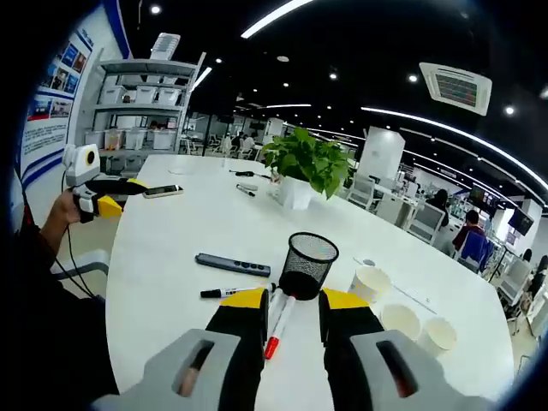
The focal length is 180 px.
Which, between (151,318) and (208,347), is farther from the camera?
(151,318)

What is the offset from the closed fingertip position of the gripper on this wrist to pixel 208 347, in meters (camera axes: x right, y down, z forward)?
(-0.042, -0.001, -0.078)

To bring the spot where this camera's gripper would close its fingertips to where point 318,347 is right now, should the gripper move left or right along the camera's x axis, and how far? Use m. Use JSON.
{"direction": "right", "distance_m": 0.043}

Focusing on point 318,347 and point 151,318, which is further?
point 318,347

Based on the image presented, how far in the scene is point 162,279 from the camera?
27.9 cm

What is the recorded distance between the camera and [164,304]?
0.227 metres

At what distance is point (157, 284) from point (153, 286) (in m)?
0.011

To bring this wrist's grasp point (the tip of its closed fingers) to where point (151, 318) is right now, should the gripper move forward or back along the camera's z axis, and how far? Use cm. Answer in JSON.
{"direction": "forward", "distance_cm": 5.7}

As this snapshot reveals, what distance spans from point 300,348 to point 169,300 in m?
0.243

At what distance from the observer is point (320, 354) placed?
0.225 meters

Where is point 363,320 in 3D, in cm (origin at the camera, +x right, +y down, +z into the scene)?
(3.7, 5.4, 6.9)

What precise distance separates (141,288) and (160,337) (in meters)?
0.115

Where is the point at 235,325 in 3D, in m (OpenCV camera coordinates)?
(-0.023, 0.052, 0.065)

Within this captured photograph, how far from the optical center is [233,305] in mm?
81

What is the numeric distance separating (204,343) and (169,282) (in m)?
0.325

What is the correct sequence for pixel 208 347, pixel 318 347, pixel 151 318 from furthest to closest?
pixel 318 347 → pixel 151 318 → pixel 208 347

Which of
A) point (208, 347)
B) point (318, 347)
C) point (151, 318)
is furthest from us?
point (318, 347)

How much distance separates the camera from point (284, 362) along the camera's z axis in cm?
20.0

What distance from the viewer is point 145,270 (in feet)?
0.906

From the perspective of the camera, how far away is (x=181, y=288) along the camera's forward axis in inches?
11.20

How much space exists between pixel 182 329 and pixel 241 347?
0.246 m

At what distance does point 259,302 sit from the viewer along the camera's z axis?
0.284 ft

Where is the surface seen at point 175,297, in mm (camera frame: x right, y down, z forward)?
(-204, 163, 254)

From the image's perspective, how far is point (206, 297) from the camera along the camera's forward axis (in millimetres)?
283

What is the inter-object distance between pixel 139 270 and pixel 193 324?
0.175 metres
